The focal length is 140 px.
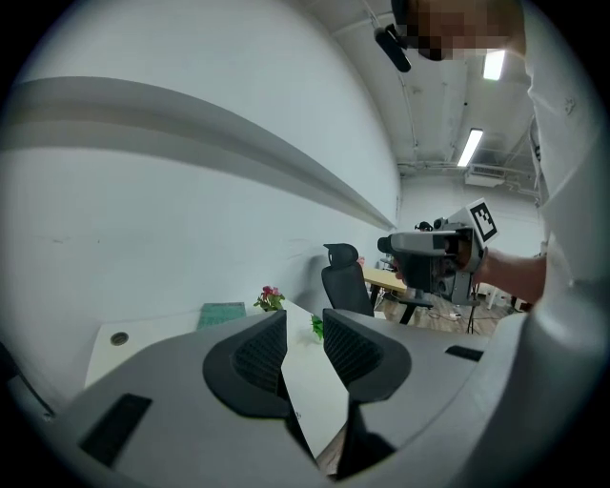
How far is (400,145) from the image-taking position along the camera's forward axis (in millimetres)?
2259

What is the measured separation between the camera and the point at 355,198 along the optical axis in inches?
50.05

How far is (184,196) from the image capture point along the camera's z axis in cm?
39.6

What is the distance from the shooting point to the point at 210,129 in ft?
1.280

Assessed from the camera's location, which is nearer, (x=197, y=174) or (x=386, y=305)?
(x=197, y=174)

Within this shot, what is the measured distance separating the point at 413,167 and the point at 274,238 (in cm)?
412.3

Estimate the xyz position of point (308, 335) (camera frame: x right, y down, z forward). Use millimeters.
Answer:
(21, 334, 458)

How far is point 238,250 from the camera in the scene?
587 mm

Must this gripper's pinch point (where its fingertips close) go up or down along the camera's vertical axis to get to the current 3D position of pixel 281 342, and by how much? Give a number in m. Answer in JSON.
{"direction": "down", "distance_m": 0.028}

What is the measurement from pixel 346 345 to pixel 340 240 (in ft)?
4.159

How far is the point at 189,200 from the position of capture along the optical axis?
16.17 inches

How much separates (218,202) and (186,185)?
0.133 m

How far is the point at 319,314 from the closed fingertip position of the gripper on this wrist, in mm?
1293

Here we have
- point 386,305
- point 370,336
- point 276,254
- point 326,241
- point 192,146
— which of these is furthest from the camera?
point 386,305

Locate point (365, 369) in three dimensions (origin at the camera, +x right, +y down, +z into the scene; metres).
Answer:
(0.034, 0.070, 0.059)

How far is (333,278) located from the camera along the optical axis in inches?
31.43

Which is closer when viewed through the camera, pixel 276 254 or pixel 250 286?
pixel 250 286

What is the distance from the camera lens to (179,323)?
14.76 inches

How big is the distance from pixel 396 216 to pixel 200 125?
12.923 feet

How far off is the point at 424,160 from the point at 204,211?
14.198ft

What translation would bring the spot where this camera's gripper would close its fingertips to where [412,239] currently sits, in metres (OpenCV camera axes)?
(0.133, -0.055, 0.049)

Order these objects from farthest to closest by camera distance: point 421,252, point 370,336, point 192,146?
1. point 192,146
2. point 421,252
3. point 370,336

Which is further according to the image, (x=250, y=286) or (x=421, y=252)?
(x=250, y=286)

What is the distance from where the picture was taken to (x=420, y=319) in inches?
63.02

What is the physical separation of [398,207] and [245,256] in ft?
13.603

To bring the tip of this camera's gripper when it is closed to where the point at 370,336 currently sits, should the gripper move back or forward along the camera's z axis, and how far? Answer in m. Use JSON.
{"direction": "back", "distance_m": 0.047}

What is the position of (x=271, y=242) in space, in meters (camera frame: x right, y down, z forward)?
(-0.158, 0.007, 0.716)
